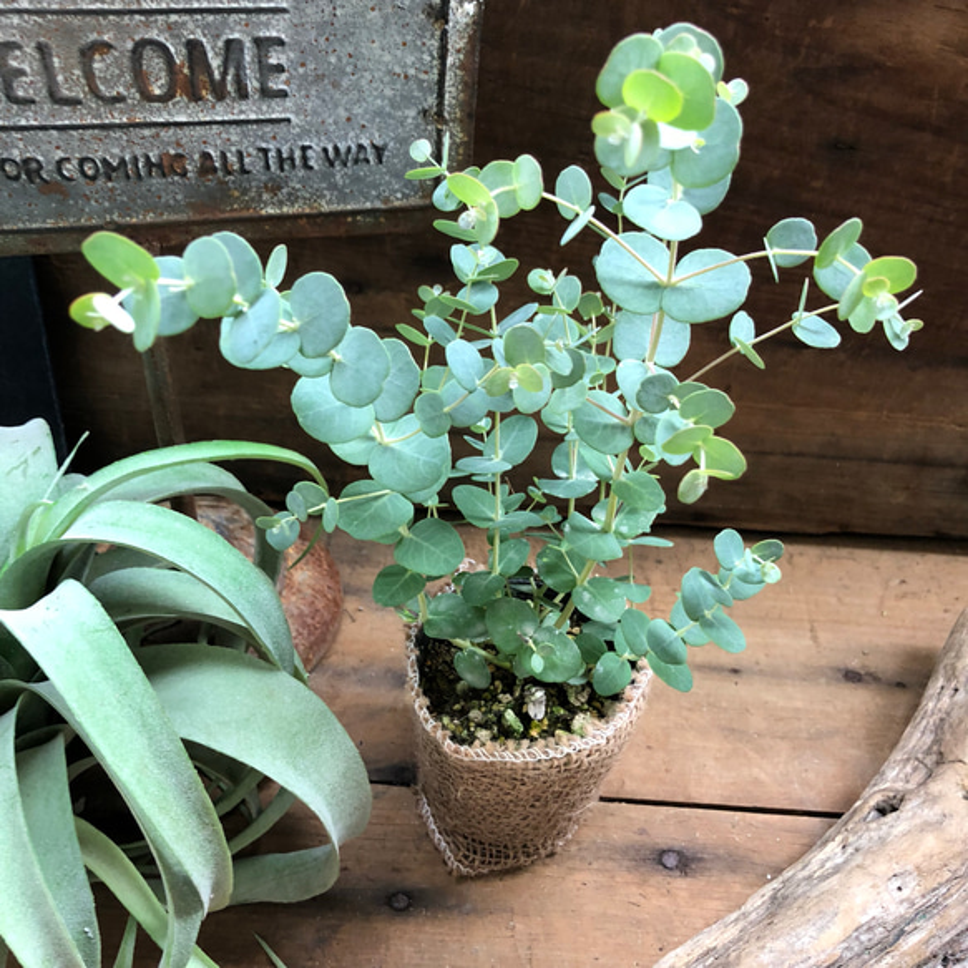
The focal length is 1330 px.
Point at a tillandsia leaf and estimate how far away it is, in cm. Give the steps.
Location: (161, 464)
Edge pixels: (45, 517), (294, 450)
Size in pixels = √((294 − 45)² + (517 − 450)²) = 258 px
True size ≈ 9.8 cm
Depth = focal length × true size / size in pixels = 1330 × 9.8 / 258 = 50.5 cm
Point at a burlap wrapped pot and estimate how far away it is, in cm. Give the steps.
Location: (510, 782)
Edge pixels: (420, 806), (623, 746)
Size in pixels = √((623 − 420)² + (806 − 746)²) = 212 px
True size ≈ 9.0 cm
Depth = focal length × true size / size in pixels = 1330 × 9.0 / 212 = 56.5 cm
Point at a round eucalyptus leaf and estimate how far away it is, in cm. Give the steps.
Location: (711, 151)
Edge pixels: (686, 186), (738, 112)
Size in pixels = √((738 − 686)² + (186 − 112)²) = 90 px
True size ≈ 2.6 cm
Depth = focal length × true size / size in pixels = 1330 × 2.6 / 90 = 38.4 cm
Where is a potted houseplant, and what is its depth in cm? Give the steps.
Location: (492, 402)
Edge pixels: (452, 867), (638, 37)
Size in pixels = √((638 − 452)² + (867 − 37)²) = 851 px
True size ≈ 30.2 cm
Depth = focal length × true size / size in pixels = 1330 × 30.2 / 851 = 47.2 cm
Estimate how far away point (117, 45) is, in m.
0.482
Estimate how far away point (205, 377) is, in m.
0.749
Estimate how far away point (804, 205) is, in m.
0.670
